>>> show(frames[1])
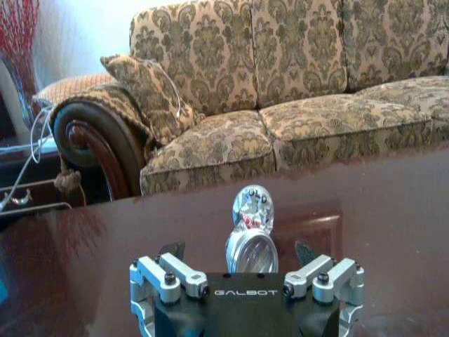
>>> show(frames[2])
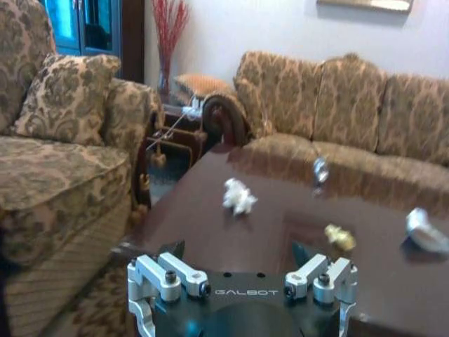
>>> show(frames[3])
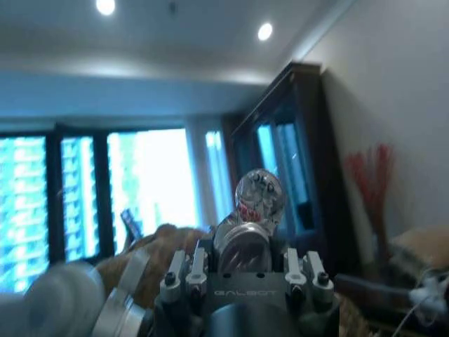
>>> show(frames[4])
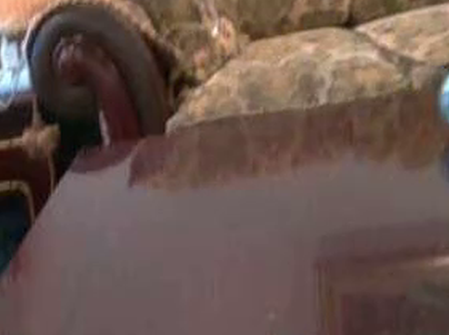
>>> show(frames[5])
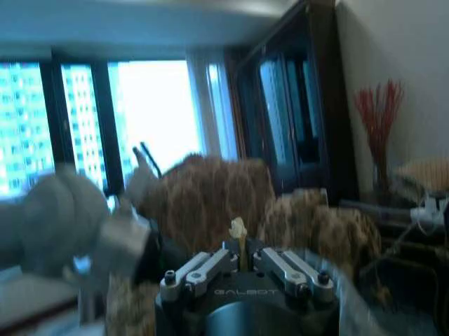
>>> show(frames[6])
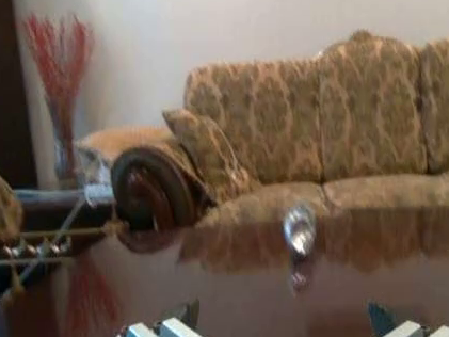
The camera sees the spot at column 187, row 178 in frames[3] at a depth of 9.9ft.
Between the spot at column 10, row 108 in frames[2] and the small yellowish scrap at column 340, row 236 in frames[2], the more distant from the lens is the spot at column 10, row 108 in frames[2].
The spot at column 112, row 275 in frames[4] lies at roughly 1.5ft from the camera.
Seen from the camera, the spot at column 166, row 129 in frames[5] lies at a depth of 9.0ft.
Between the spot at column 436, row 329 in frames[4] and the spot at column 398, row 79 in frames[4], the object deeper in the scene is the spot at column 398, row 79 in frames[4].
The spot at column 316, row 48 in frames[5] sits 5.8ft from the camera.
